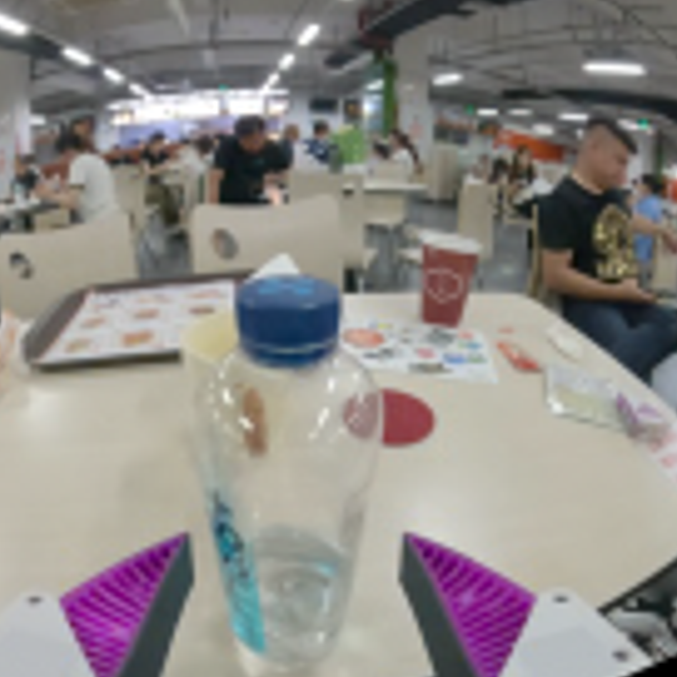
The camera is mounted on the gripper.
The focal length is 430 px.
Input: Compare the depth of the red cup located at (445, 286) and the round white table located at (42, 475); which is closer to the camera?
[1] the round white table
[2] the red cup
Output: 1
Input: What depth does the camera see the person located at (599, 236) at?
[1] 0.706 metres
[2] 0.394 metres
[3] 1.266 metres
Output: 3
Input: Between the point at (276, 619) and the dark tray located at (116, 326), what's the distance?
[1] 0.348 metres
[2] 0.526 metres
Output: 2
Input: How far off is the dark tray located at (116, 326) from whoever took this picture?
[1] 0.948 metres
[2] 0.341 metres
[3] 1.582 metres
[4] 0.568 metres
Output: 4
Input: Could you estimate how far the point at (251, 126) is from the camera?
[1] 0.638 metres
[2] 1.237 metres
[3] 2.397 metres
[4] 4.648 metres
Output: 3
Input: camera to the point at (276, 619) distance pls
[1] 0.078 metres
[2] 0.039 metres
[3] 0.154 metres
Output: 3
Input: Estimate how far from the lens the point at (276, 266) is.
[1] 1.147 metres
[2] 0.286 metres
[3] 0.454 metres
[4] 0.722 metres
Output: 4
